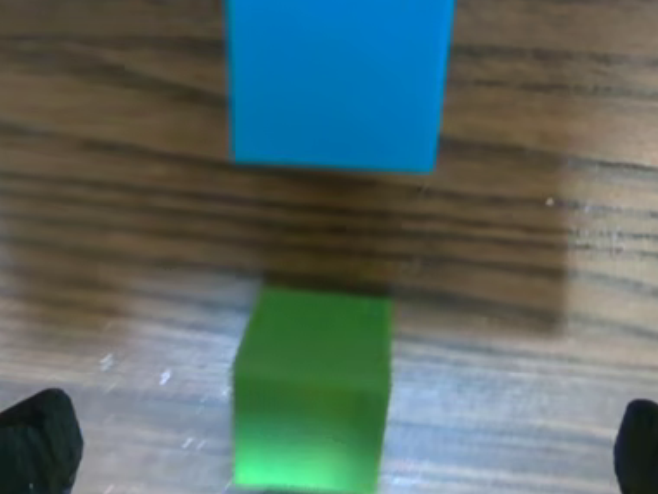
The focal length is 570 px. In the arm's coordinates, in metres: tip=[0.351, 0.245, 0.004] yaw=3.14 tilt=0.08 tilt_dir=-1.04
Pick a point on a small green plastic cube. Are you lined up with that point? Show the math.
Small green plastic cube: at (314, 387)
Spot straight below the gripper: (345, 421)
Gap right in the picture ≈ -0.005 m
Gap up in the picture ≈ 0.011 m
Picture right, in the arm's axes = (cos(yaw), sin(yaw)) = (cos(3.14), sin(3.14)) = (-1.000, 0.002)
Picture up, in the arm's axes = (-sin(yaw), cos(yaw)) = (-0.002, -1.000)
Move = gap right * picture right + gap up * picture up = -0.005 * (-1.000, 0.002) + 0.011 * (-0.002, -1.000) = (0.005, -0.011) m
New position = tip + move = (0.351, 0.245) + (0.005, -0.011) = (0.356, 0.234) m
Distance to move = sqrt(0.005^2 + (-0.011)^2) = 0.012 m
Lined up (within 0.02 m)? 0.012 < 0.02, so yes
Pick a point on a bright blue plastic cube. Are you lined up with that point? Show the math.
Bright blue plastic cube: at (341, 54)
Spot straight below the gripper: (345, 421)
Gap right in the picture ≈ -0.002 m
Gap up in the picture ≈ 0.061 m
Picture right, in the arm's axes = (cos(yaw), sin(yaw)) = (cos(3.14), sin(3.14)) = (-1.000, 0.002)
Picture up, in the arm's axes = (-sin(yaw), cos(yaw)) = (-0.002, -1.000)
Move = gap right * picture right + gap up * picture up = -0.002 * (-1.000, 0.002) + 0.061 * (-0.002, -1.000) = (0.002, -0.061) m
New position = tip + move = (0.351, 0.245) + (0.002, -0.061) = (0.353, 0.184) m
Distance to move = sqrt(0.002^2 + (-0.061)^2) = 0.061 m
Lined up (within 0.02 m)? 0.061 >= 0.02, so no
